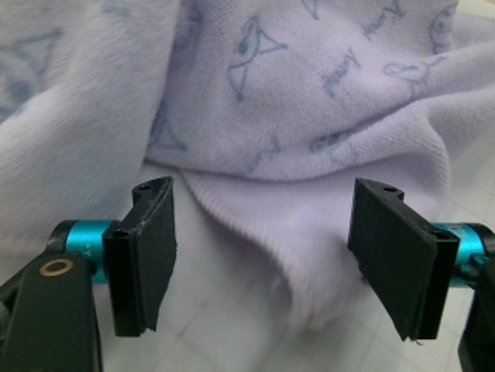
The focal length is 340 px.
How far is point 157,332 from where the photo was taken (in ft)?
0.320

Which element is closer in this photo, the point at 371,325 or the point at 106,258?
the point at 106,258

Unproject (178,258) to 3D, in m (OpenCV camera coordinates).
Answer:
(-0.023, 0.024, 0.112)

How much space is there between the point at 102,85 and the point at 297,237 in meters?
0.067

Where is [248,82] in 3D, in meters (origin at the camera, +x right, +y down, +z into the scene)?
(0.000, -0.033, 0.107)

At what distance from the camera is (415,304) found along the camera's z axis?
0.226 feet

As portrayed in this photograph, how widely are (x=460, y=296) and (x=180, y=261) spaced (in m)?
0.099

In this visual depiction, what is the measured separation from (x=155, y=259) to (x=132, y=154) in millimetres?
33

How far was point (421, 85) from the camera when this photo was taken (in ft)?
0.425

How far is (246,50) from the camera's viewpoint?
107 millimetres

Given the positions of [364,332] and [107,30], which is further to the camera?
[364,332]

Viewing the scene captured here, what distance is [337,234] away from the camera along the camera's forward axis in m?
0.105

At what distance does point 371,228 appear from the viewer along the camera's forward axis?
0.283ft

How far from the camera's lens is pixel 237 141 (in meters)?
0.109

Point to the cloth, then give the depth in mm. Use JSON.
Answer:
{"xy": [251, 99], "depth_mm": 108}

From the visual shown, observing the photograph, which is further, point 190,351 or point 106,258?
point 190,351

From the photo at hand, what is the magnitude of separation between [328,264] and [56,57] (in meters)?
0.094

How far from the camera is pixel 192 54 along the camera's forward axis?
0.101 m
